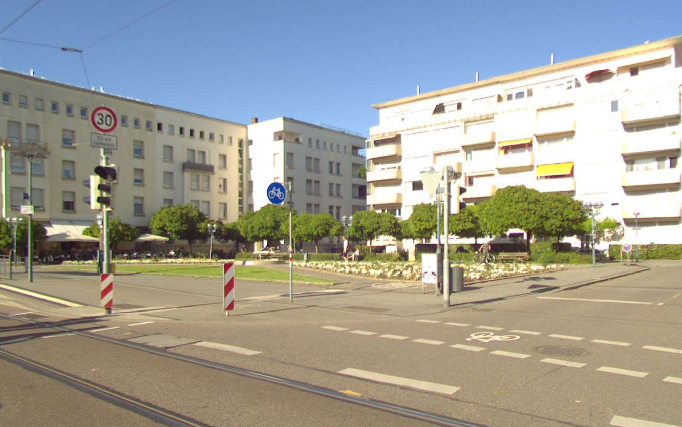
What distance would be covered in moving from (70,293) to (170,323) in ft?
25.4

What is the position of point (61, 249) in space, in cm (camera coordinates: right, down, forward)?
(-3212, 409, 5801)

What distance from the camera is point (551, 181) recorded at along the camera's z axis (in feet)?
158

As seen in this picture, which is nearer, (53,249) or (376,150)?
(53,249)

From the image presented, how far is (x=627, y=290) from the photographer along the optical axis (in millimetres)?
17757

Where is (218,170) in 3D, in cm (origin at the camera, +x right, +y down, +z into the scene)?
(-1677, -572, 6984)

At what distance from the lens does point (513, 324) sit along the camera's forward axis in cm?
960

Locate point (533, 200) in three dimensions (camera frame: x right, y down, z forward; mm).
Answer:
(12745, -787, 33460)

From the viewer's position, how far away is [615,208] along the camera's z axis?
1797 inches

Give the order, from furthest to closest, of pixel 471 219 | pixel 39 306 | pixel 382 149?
pixel 382 149
pixel 471 219
pixel 39 306

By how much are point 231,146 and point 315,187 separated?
1317 centimetres

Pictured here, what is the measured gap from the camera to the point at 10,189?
49656 mm

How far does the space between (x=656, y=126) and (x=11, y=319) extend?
1920 inches

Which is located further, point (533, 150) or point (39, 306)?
point (533, 150)

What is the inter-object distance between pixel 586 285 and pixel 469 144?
36.0 meters

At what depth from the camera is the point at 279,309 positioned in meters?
12.5

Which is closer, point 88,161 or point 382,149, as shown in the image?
point 88,161

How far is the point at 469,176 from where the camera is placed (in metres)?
55.1

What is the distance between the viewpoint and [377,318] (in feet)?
35.4

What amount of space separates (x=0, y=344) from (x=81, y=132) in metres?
54.3

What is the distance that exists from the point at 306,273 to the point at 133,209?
4032 cm

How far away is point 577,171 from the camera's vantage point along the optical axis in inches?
1889

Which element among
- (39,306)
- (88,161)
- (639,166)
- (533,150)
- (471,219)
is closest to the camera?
(39,306)
